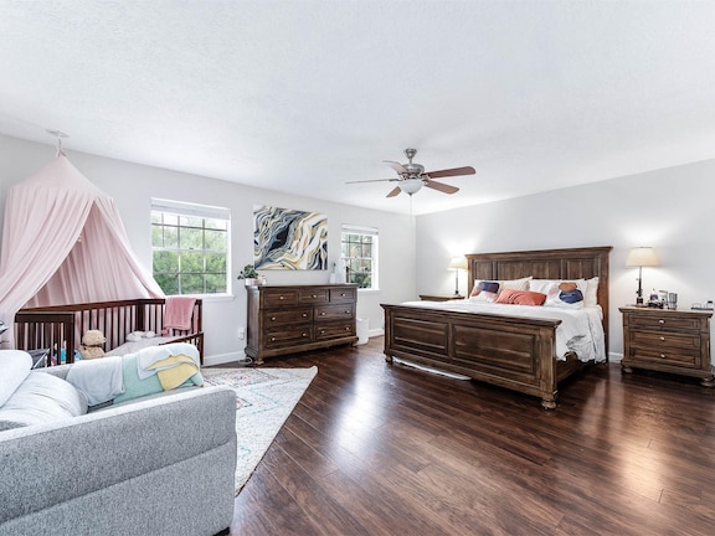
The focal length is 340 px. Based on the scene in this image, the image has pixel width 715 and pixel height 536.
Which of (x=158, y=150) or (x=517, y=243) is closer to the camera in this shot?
(x=158, y=150)

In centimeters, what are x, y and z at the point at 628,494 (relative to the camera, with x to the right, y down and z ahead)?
(147, 123, 177)

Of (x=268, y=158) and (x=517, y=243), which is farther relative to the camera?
(x=517, y=243)

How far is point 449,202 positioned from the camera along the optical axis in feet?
19.3

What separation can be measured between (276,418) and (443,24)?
9.61 ft

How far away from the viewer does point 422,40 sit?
1.87 meters

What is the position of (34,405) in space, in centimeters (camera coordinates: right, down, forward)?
(-129, 55, 139)

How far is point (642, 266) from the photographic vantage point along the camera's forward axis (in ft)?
13.2

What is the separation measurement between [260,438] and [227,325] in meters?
2.52

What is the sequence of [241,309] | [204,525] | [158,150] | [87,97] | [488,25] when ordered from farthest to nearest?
[241,309], [158,150], [87,97], [488,25], [204,525]

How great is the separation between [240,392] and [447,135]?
3.20 m

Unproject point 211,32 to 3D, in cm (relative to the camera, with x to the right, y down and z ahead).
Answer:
(-79, -127, 184)

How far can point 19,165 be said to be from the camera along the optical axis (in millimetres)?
3367

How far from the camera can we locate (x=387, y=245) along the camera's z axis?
6.78 metres

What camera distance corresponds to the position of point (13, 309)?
2.59 metres

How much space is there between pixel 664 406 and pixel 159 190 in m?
5.74

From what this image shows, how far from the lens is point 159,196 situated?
13.6ft

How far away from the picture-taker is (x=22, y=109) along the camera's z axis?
275 cm

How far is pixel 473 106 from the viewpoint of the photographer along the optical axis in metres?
2.57

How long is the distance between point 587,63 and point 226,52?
7.21ft

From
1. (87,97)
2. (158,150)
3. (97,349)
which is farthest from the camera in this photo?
(158,150)

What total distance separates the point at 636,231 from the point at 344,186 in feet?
12.9

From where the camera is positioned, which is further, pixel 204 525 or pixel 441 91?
pixel 441 91
